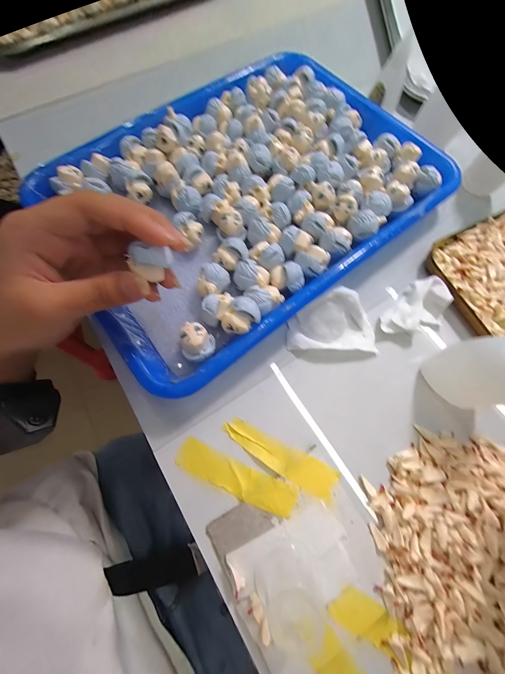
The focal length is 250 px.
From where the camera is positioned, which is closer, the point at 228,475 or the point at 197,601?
the point at 228,475

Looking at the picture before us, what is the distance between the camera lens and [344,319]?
0.202 metres

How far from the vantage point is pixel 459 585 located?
149 millimetres

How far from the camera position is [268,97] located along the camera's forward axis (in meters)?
0.259

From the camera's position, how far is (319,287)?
0.615 ft

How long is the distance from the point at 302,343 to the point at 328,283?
5.0cm

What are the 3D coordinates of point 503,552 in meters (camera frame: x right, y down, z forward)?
(0.150, 0.129, 0.149)

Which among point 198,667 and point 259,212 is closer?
point 259,212

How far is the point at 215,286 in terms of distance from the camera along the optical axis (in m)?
0.188

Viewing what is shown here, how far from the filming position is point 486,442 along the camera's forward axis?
0.586ft

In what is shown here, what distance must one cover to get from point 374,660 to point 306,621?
42 mm

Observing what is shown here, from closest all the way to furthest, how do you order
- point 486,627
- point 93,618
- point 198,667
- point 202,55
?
point 486,627
point 93,618
point 198,667
point 202,55

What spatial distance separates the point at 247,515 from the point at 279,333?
12.8 centimetres

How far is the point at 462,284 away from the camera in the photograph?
207 mm

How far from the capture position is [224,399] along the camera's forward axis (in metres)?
0.188

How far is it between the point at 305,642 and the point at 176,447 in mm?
133

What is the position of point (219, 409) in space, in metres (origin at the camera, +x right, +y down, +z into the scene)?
(-0.025, 0.054, 0.187)

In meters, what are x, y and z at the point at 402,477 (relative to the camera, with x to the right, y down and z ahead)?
(0.103, 0.096, 0.171)

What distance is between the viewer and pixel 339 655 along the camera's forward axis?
143mm

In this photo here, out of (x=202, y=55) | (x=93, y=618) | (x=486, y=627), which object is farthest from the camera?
(x=202, y=55)

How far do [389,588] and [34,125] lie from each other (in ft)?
1.956

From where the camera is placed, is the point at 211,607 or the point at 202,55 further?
the point at 202,55

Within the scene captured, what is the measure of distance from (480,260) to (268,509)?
259 millimetres
